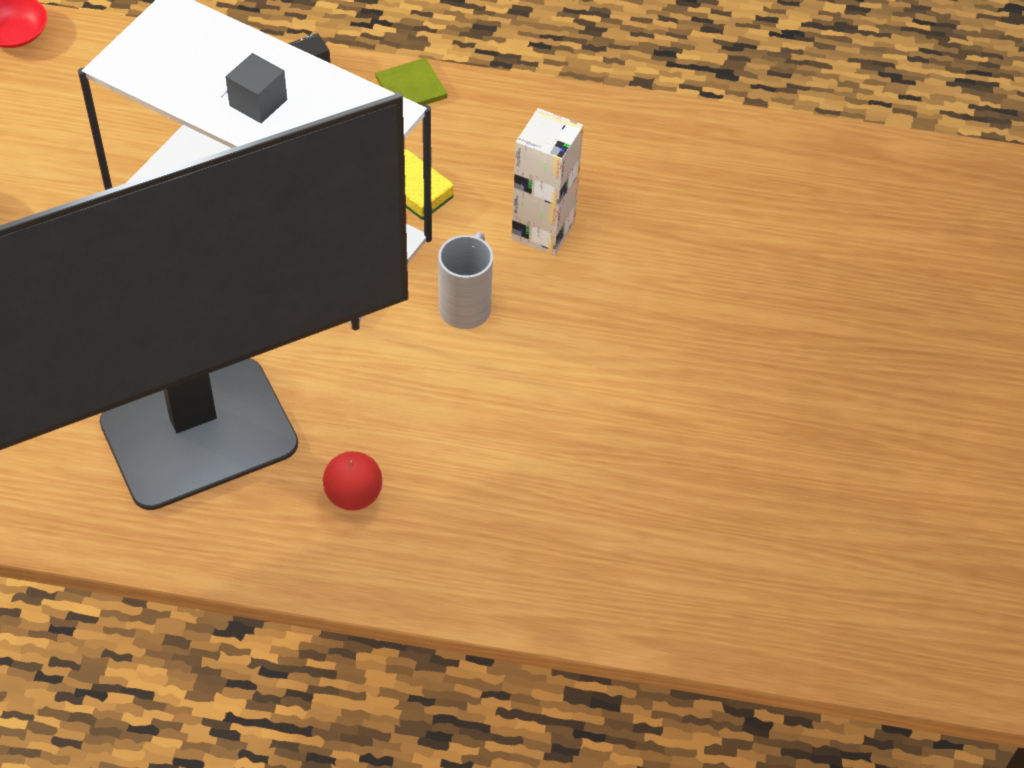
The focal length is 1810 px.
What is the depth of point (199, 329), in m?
2.153
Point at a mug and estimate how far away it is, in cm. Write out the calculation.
Pixel: (465, 281)
Edges: (465, 235), (465, 328)
Apparent size = 328 − 235 = 93 px
Real size ≈ 12.5 cm
Distance from the camera = focal length × real size ÷ apparent size = 1810 × 12.5 ÷ 93 = 243.3 cm
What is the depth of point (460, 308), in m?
2.397
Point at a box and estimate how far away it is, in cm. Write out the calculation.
Pixel: (546, 181)
Edges: (514, 179), (577, 184)
Apparent size = √((577 − 514)² + (184 − 179)²) = 63 px
Real size ≈ 8.9 cm
Distance from the camera = focal length × real size ÷ apparent size = 1810 × 8.9 ÷ 63 = 255.7 cm
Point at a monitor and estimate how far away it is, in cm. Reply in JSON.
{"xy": [200, 296], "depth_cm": 210.7}
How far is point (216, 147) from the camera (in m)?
2.595
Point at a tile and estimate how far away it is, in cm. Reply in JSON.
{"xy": [413, 82], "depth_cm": 268.3}
